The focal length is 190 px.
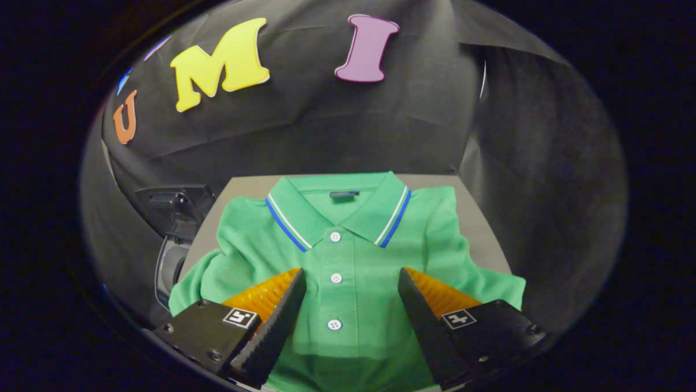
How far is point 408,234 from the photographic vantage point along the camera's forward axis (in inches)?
5.85

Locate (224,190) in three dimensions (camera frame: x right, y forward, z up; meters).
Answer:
(-0.200, 0.251, 0.011)

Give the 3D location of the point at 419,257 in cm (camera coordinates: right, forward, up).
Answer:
(5.7, 13.2, -5.6)

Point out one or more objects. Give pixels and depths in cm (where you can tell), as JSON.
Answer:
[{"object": "washer", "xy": [175, 252]}, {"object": "bench", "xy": [480, 232], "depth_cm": 15.4}]

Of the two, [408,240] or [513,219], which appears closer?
[408,240]

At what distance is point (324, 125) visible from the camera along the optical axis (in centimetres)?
52.6

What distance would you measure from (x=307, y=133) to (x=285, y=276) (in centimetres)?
52.1

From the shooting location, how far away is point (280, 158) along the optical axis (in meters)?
0.59

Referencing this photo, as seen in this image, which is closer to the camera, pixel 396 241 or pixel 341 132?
pixel 396 241

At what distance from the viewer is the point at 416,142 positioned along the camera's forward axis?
51.2 centimetres

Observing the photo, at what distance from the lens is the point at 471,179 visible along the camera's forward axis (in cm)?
47.9

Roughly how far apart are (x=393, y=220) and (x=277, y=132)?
0.52 metres

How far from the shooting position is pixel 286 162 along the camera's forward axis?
0.61 metres

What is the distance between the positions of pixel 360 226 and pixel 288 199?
81mm

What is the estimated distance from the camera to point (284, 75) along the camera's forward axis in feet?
1.26

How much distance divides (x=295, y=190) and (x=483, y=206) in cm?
54.8

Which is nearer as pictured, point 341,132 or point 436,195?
point 436,195

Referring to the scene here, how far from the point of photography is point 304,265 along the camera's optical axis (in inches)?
5.38
